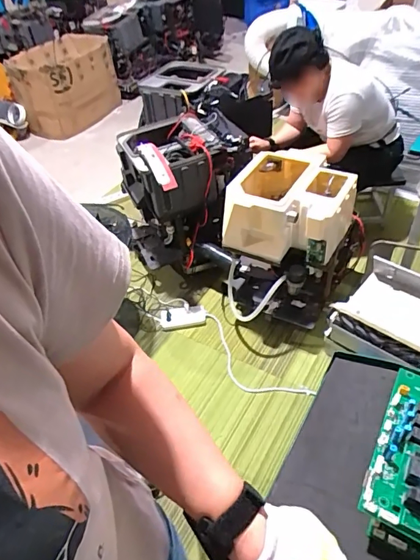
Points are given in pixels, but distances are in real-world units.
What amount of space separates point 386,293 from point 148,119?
4.882 ft

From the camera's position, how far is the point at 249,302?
1734mm

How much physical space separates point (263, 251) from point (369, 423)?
3.229 ft

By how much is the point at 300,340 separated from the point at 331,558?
133.4 centimetres

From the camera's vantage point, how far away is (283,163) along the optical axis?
1600 millimetres

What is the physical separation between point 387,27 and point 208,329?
1.504 meters

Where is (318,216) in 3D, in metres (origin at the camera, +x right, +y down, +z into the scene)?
(0.343, -0.200, 1.350)

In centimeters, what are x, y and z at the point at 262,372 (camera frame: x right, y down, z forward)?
(19.6, 34.3, 158.3)

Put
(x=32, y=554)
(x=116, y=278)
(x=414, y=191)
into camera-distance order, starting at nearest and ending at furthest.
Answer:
(x=32, y=554) → (x=116, y=278) → (x=414, y=191)

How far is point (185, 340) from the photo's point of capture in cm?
172.5

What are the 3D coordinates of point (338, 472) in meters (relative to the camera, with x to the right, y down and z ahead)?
(0.153, 0.229, 0.508)

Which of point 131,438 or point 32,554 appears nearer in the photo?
point 32,554

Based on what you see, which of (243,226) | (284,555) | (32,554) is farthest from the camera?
(243,226)

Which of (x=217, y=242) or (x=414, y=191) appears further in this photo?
(x=414, y=191)

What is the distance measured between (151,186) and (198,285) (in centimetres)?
51.6

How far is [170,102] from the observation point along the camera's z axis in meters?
2.133

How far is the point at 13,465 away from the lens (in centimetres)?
20.1

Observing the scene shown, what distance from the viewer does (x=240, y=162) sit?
1689 mm

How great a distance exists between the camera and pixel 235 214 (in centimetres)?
145.4

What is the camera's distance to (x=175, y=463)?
0.377m

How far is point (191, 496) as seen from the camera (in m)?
0.378

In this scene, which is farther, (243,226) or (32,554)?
(243,226)

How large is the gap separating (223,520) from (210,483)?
3.1 cm
